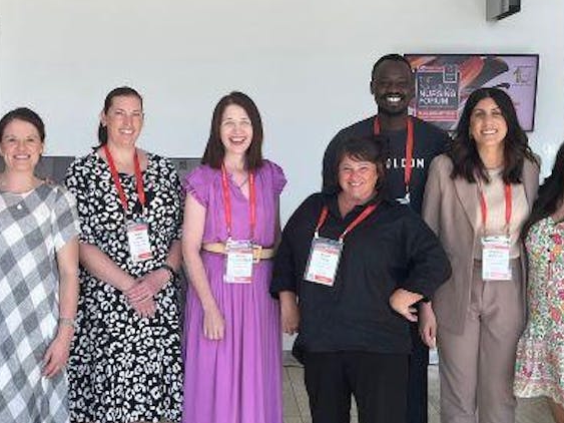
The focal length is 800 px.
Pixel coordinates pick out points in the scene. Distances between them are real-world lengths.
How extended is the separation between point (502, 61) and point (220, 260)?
3379 millimetres

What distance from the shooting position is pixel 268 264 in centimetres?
308

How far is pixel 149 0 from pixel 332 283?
3491 millimetres

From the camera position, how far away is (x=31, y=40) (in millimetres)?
5586

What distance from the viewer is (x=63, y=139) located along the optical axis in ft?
18.6

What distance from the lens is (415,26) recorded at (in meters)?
5.72

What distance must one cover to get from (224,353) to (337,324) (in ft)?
1.62

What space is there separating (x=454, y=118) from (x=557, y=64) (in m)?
0.78

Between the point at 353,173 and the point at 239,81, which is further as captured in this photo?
the point at 239,81

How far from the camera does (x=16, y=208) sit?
2685 millimetres

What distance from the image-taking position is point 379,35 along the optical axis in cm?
572

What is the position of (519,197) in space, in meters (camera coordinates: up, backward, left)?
(0.05, -2.92, -0.84)

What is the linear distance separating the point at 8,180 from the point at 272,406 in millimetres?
1321

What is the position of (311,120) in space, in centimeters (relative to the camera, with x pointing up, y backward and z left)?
(63, -571, -20)

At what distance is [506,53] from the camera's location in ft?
18.7

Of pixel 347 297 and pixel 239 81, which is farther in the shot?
pixel 239 81

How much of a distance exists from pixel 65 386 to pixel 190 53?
10.8ft

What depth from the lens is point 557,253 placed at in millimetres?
2722

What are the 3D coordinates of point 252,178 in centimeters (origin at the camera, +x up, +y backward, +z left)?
(12, -305, 11)

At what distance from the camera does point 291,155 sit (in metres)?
5.71
